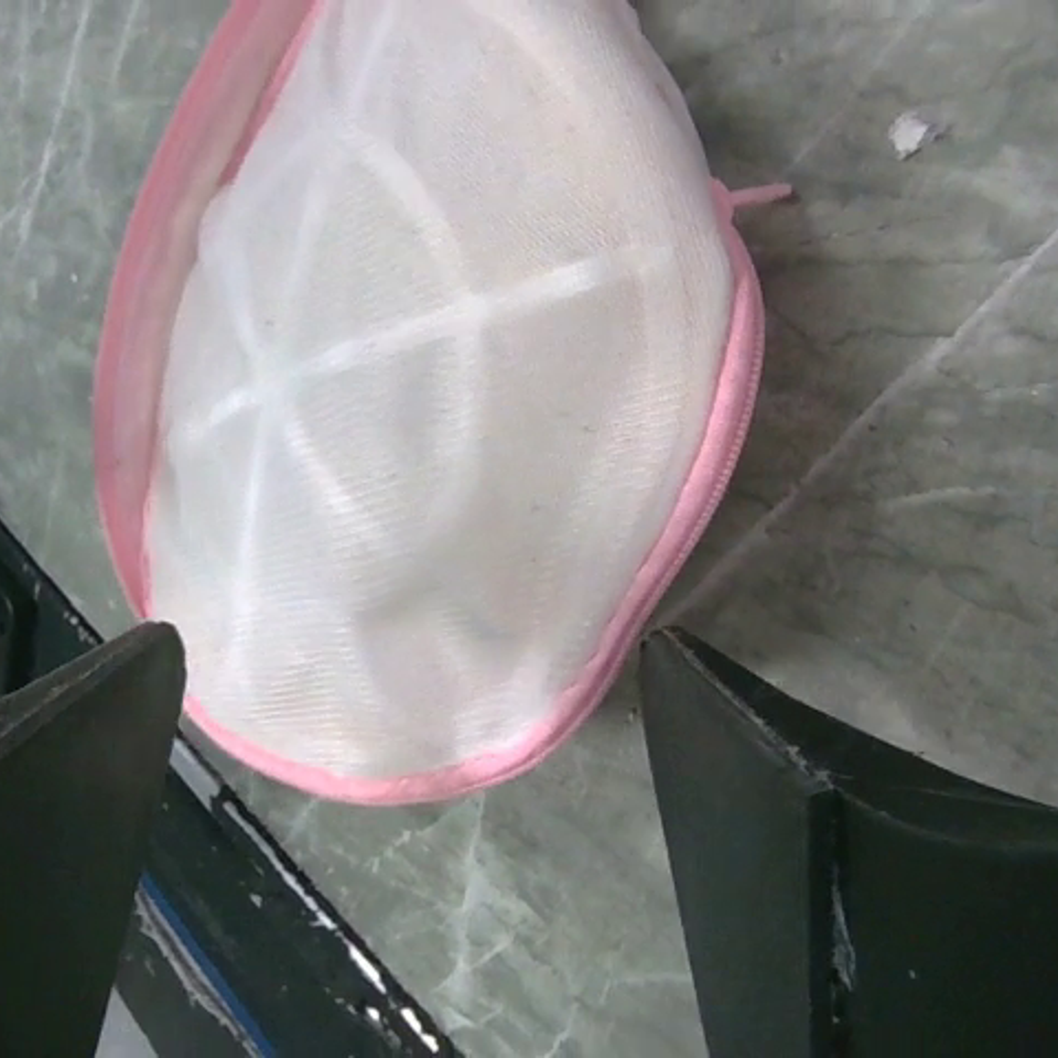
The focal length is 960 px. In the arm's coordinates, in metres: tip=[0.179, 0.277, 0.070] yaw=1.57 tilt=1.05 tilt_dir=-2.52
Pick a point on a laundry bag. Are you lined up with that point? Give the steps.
Laundry bag: at (426, 380)
Going straight down, the gripper lands at: (477, 631)
Offset right in the image ≈ -0.003 m
Offset up in the image ≈ 0.041 m
Image right, in the arm's axes = (cos(yaw), sin(yaw)) = (cos(1.57), sin(1.57)) = (0.001, 1.000)
Image up, in the arm's axes = (-sin(yaw), cos(yaw)) = (-1.000, 0.001)
Move = offset right · image right + offset up · image up = -0.003 · (0.001, 1.000) + 0.041 · (-1.000, 0.001) = (-0.041, -0.003) m
New position = tip + move = (0.179, 0.277) + (-0.041, -0.003) = (0.138, 0.274) m
Distance to move = √((-0.041)² + (-0.003)²) = 0.041 m
Lined up (within 0.02 m)? 0.041 ≥ 0.02, so no
